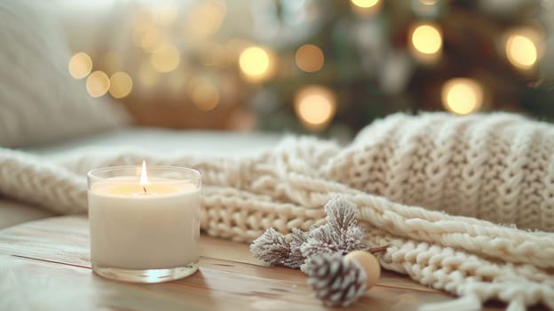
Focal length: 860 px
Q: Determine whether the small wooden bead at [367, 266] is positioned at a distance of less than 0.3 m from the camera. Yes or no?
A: no
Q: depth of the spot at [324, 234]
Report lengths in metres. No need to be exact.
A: 0.61 m
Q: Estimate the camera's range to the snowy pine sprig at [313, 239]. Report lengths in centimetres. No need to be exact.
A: 61 cm
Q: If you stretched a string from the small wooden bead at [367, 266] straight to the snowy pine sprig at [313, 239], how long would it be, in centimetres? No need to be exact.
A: 5 cm
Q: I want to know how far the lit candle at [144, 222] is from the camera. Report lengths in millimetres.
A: 591 mm
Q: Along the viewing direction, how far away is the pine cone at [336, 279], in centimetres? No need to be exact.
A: 55 cm
